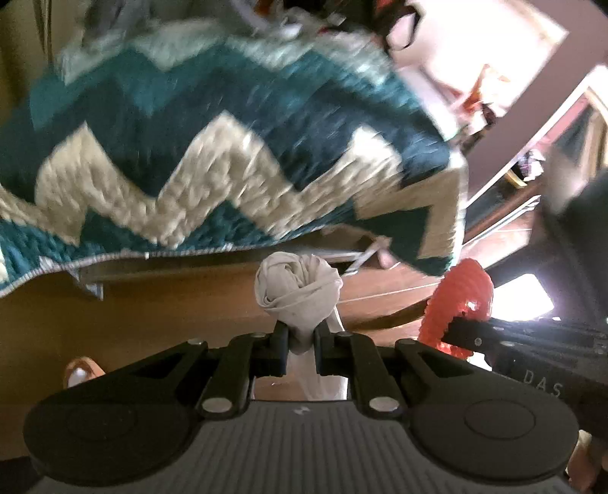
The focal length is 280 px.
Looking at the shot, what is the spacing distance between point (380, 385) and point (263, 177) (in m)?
0.229

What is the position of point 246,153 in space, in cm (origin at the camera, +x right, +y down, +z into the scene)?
(-4.7, -8.6, 23.6)

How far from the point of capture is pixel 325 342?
102 millimetres

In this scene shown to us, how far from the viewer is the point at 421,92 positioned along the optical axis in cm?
58.7

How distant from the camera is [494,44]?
543 millimetres

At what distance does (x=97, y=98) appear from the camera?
0.720 ft

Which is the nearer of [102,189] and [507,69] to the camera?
[102,189]

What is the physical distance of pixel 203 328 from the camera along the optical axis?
51.1cm

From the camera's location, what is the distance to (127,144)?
20.7 centimetres

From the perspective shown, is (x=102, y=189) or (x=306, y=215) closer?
(x=102, y=189)

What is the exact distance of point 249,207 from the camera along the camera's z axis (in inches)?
11.57

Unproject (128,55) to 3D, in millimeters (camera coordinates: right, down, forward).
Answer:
(-231, -264, 260)

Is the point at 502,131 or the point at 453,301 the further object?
the point at 502,131

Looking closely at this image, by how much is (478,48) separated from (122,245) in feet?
3.340

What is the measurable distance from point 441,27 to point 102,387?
92.9 centimetres

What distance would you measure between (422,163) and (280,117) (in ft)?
0.569

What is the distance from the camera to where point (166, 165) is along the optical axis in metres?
0.221
